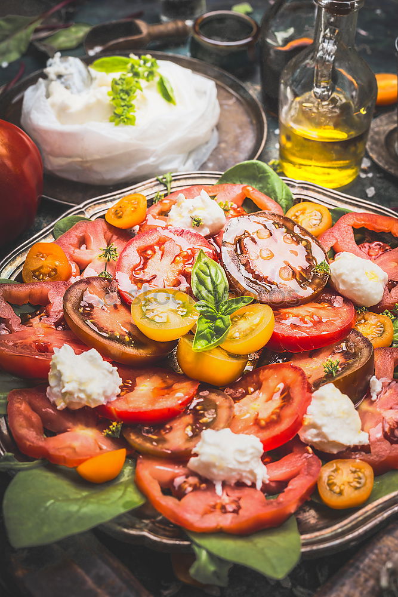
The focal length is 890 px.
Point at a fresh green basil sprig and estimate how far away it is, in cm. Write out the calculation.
Location: (212, 303)
Edge pixels: (203, 251), (213, 347)
Span in pixels = sqrt((213 - 203)**2 + (347 - 251)**2) = 97 px
Real span ~ 4.9 cm
Depth = focal length * real span / span in pixels = 890 * 4.9 / 97 = 45.0 cm
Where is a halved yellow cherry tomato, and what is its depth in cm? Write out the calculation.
Location: (209, 363)
Edge pixels: (176, 353), (242, 372)
Span in pixels = sqrt((242 - 176)**2 + (372 - 353)**2) = 69 px
Real span ~ 3.3 cm
Depth = focal length * real span / span in pixels = 890 * 3.3 / 69 = 42.6 cm
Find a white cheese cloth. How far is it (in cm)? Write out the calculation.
Location: (130, 142)
Edge pixels: (39, 144), (218, 119)
Span in pixels = sqrt((218 - 39)**2 + (144 - 119)**2) = 181 px
Real span ~ 12.9 cm
Depth = focal length * real span / span in pixels = 890 * 12.9 / 181 = 63.4 cm
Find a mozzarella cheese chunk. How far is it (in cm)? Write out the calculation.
Location: (229, 458)
Edge pixels: (193, 450), (266, 467)
Span in pixels = sqrt((266 - 193)**2 + (467 - 450)**2) = 75 px
Real span ~ 3.4 cm
Depth = focal length * real span / span in pixels = 890 * 3.4 / 75 = 40.3 cm
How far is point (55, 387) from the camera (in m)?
0.425
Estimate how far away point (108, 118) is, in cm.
63.6
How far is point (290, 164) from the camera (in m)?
0.631
